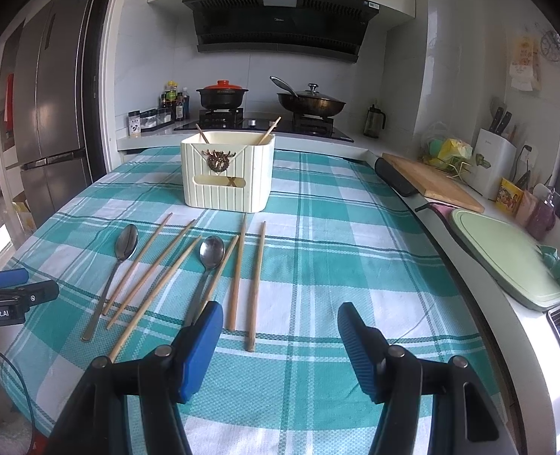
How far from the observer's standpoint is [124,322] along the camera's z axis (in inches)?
7.78

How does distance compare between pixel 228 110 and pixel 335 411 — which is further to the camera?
pixel 228 110

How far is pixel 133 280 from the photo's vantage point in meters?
0.25

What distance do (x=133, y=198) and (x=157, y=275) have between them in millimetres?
272

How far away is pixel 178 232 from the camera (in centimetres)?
35.0

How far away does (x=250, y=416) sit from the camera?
0.14 meters

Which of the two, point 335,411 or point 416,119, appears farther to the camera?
point 416,119

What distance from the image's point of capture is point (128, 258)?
28.5cm

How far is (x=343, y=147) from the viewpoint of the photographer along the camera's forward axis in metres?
0.80

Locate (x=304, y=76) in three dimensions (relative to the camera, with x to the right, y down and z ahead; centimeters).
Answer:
(14.1, -87.3, 112.3)

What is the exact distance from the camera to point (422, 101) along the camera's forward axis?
28.84 inches

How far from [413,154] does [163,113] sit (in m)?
1.20

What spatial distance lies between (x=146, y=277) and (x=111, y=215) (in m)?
0.22

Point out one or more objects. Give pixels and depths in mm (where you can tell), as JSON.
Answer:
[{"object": "green board", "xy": [505, 258]}, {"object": "lidded pan", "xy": [312, 102], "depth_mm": 872}, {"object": "large spoon", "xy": [127, 243], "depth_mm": 290}, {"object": "teal plaid tablecloth", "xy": [340, 247], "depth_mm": 354}, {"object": "fridge", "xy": [50, 107]}, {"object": "cream utensil holder", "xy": [229, 175], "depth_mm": 381}]

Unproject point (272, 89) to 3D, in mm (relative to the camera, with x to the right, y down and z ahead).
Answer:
(-44, -802, 1173)

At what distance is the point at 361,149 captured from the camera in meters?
0.79

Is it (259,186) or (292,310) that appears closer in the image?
(292,310)

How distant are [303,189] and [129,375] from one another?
0.51 metres
